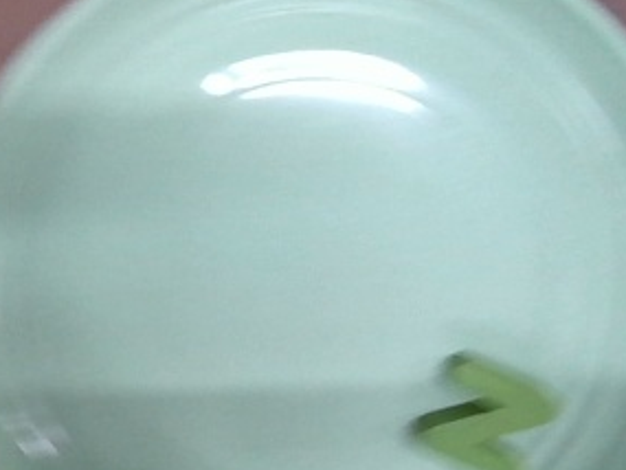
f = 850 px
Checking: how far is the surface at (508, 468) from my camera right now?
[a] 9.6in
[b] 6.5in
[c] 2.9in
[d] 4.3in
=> a
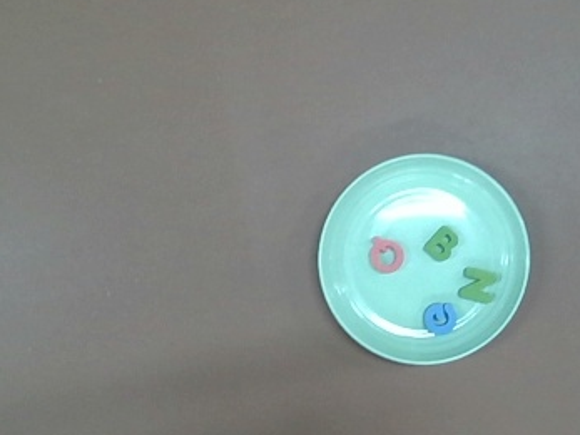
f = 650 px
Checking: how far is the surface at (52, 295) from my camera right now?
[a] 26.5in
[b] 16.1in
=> a
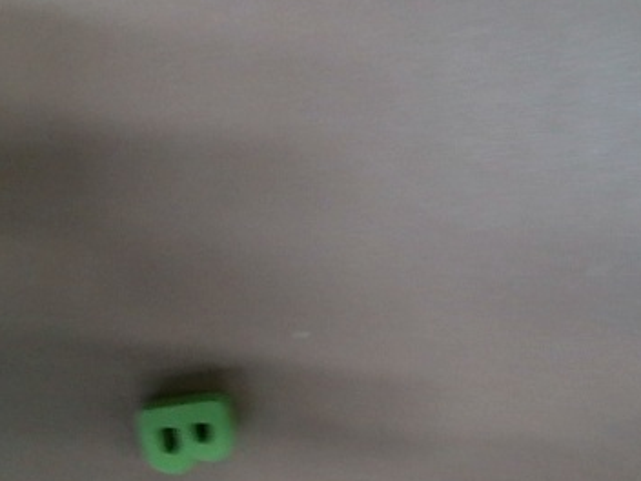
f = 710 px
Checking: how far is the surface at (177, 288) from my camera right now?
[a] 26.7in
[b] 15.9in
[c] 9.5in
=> c
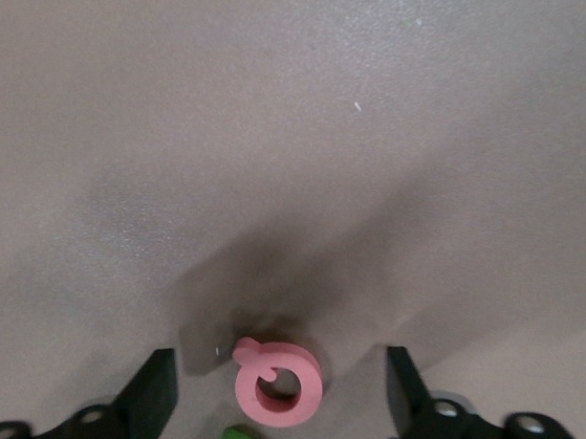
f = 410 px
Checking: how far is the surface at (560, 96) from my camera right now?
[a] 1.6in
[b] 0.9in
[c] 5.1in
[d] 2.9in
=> c
